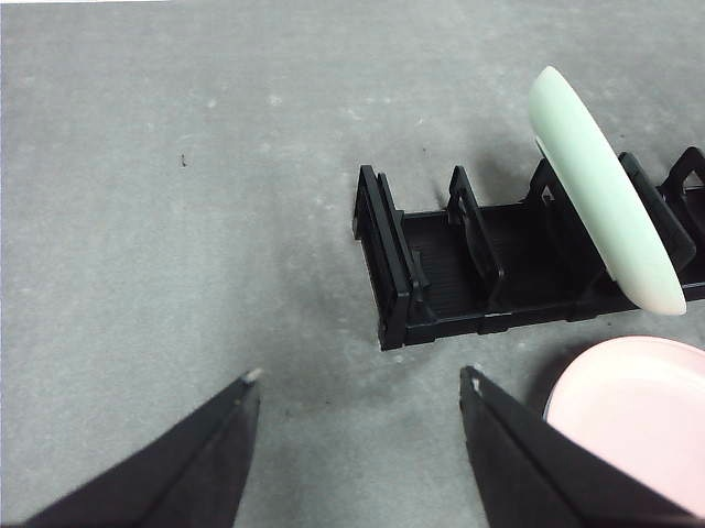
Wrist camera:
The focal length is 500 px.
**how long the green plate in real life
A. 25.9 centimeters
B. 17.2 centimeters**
B

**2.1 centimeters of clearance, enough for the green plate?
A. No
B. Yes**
A

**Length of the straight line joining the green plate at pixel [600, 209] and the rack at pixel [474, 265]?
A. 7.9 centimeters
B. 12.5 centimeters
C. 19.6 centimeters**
B

